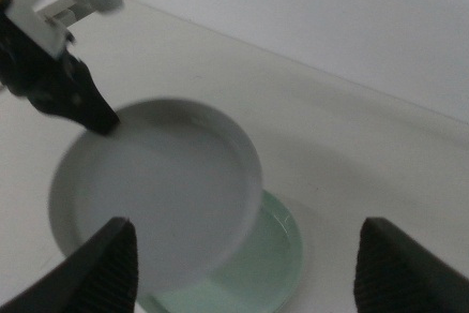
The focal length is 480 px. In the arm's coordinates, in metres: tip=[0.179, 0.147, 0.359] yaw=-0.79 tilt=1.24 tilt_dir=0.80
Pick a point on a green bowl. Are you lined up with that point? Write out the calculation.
Green bowl: at (271, 253)
Going straight down, the gripper lands: below the image
Error right in the image ≈ 0.025 m
Error up in the image ≈ 0.236 m
Image right, in the arm's axes = (cos(yaw), sin(yaw)) = (cos(-0.79), sin(-0.79)) = (0.704, -0.710)
Image up, in the arm's axes = (-sin(yaw), cos(yaw)) = (0.710, 0.704)
Move = error right · image right + error up · image up = 0.025 · (0.704, -0.710) + 0.236 · (0.710, 0.704) = (0.185, 0.148) m
Goal = tip + move = (0.179, 0.147) + (0.185, 0.148) = (0.364, 0.295) m
Distance to move = √(0.185² + 0.148²) = 0.237 m
Lined up (within 0.02 m)? 0.237 ≥ 0.02, so no
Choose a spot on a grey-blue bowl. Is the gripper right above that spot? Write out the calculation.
Grey-blue bowl: at (160, 190)
Going straight down, the gripper lands: below the image
Error right in the image ≈ -0.077 m
Error up in the image ≈ 0.231 m
Image right, in the arm's axes = (cos(yaw), sin(yaw)) = (cos(-0.79), sin(-0.79)) = (0.704, -0.710)
Image up, in the arm's axes = (-sin(yaw), cos(yaw)) = (0.710, 0.704)
Move = error right · image right + error up · image up = -0.077 · (0.704, -0.710) + 0.231 · (0.710, 0.704) = (0.110, 0.217) m
Goal = tip + move = (0.179, 0.147) + (0.110, 0.217) = (0.289, 0.364) m
Distance to move = √(0.110² + 0.217²) = 0.243 m
Lined up (within 0.02 m)? 0.243 ≥ 0.02, so no
